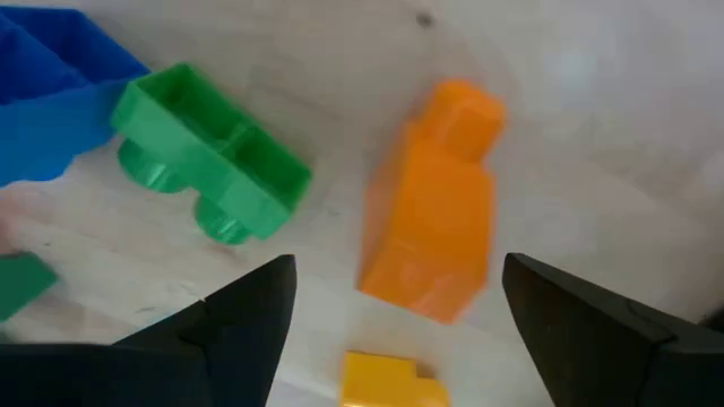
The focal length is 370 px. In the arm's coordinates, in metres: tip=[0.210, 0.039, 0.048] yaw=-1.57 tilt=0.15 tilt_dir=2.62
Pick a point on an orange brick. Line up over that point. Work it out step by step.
Orange brick: at (436, 204)
Going straight down, the gripper lands at: (399, 268)
Offset right in the image ≈ 0.011 m
Offset up in the image ≈ 0.016 m
Image right, in the arm's axes = (cos(yaw), sin(yaw)) = (cos(-1.57), sin(-1.57)) = (0.001, -1.000)
Image up, in the arm's axes = (-sin(yaw), cos(yaw)) = (1.000, 0.001)
Move = offset right × image right + offset up × image up = 0.011 × (0.001, -1.000) + 0.016 × (1.000, 0.001) = (0.016, -0.011) m
New position = tip + move = (0.210, 0.039) + (0.016, -0.011) = (0.226, 0.028) m
Length of the move = √(0.016² + (-0.011)²) = 0.019 m
Lined up to begin with (within 0.02 m)? 0.019 < 0.02, so yes
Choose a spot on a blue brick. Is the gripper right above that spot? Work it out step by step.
Blue brick: at (51, 96)
Going straight down, the gripper lands at: (399, 268)
Offset right in the image ≈ -0.101 m
Offset up in the image ≈ 0.047 m
Image right, in the arm's axes = (cos(yaw), sin(yaw)) = (cos(-1.57), sin(-1.57)) = (0.001, -1.000)
Image up, in the arm's axes = (-sin(yaw), cos(yaw)) = (1.000, 0.001)
Move = offset right × image right + offset up × image up = -0.101 × (0.001, -1.000) + 0.047 × (1.000, 0.001) = (0.047, 0.101) m
New position = tip + move = (0.210, 0.039) + (0.047, 0.101) = (0.257, 0.140) m
Length of the move = √(0.047² + 0.101²) = 0.111 m
Lined up (within 0.02 m)? 0.111 ≥ 0.02, so no
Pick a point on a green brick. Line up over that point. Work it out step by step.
Green brick: at (209, 169)
Going straight down, the gripper lands at: (399, 268)
Offset right in the image ≈ -0.064 m
Offset up in the image ≈ 0.022 m
Image right, in the arm's axes = (cos(yaw), sin(yaw)) = (cos(-1.57), sin(-1.57)) = (0.001, -1.000)
Image up, in the arm's axes = (-sin(yaw), cos(yaw)) = (1.000, 0.001)
Move = offset right × image right + offset up × image up = -0.064 × (0.001, -1.000) + 0.022 × (1.000, 0.001) = (0.022, 0.064) m
New position = tip + move = (0.210, 0.039) + (0.022, 0.064) = (0.232, 0.103) m
Length of the move = √(0.022² + 0.064²) = 0.068 m
Lined up to begin with (within 0.02 m)? 0.068 ≥ 0.02, so no
